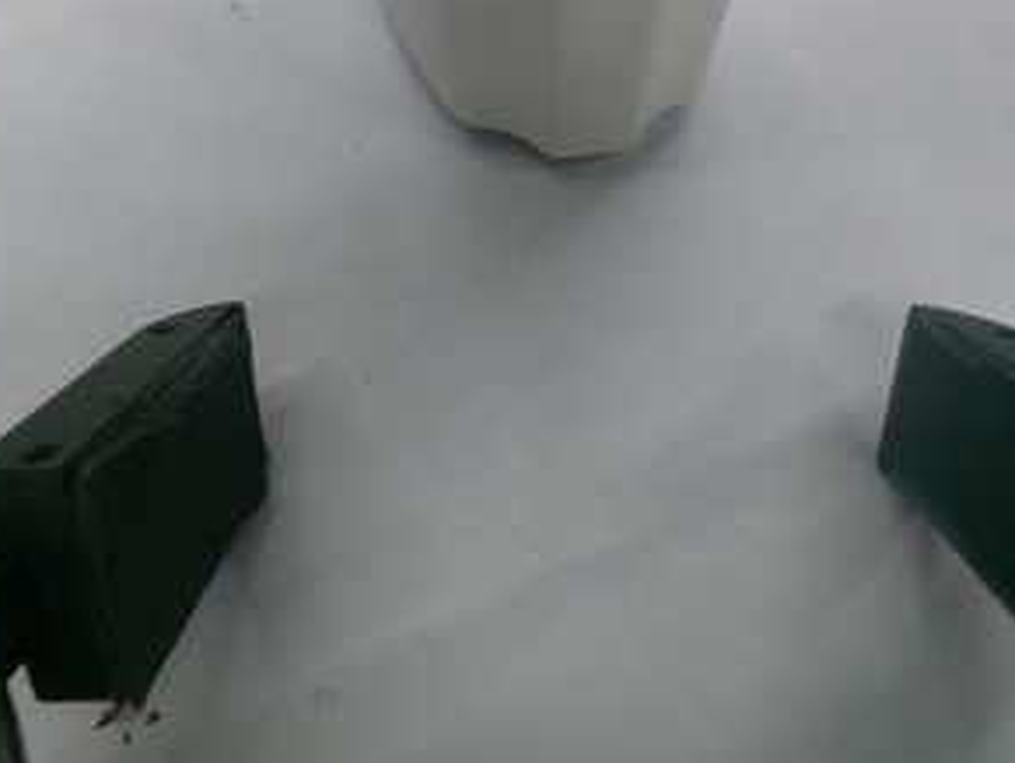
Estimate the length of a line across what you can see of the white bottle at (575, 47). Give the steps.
Physical size: about 4.7 cm
Edge pixels: (407, 47), (712, 47)
Size in the image = 712 - 407 = 305 px
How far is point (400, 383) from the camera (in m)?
0.106
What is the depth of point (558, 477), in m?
0.101
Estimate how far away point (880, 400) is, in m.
0.106
